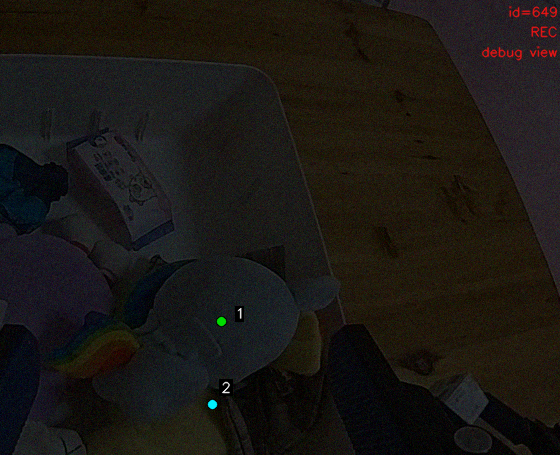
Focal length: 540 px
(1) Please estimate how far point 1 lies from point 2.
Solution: 69 millimeters
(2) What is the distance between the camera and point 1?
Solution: 260 millimeters
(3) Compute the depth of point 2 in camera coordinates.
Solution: 298 millimeters
